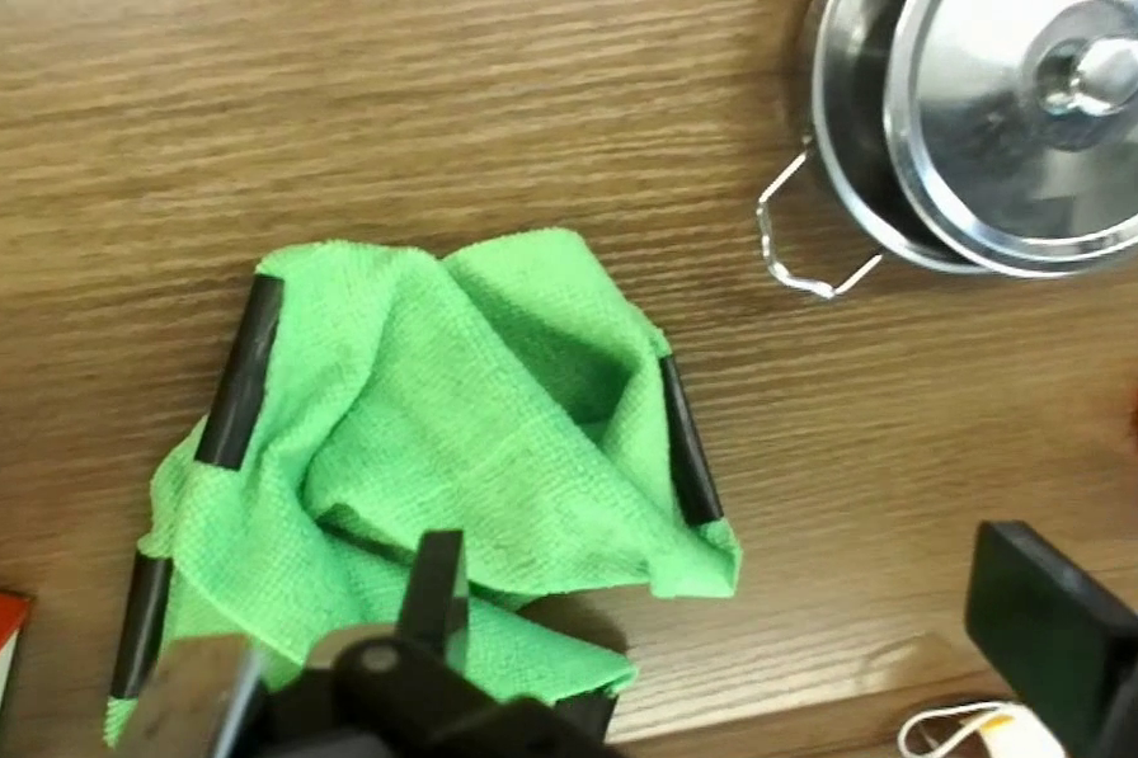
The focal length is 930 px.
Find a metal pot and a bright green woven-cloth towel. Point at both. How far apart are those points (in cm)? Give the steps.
Metal pot: at (1025, 128), depth: about 22.8 cm
Bright green woven-cloth towel: at (466, 408), depth: about 24.8 cm
Gap in the image plane: about 15.4 cm
Depth gap = 24.8 - 22.8 = 2.0 cm
Total distance = sqrt(gap in the image plane^2 + depth gap^2) = sqrt(15.4^2 + 2.0^2) = 15.5 cm
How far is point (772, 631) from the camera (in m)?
0.311
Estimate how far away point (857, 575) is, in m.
0.308
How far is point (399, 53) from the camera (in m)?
0.235
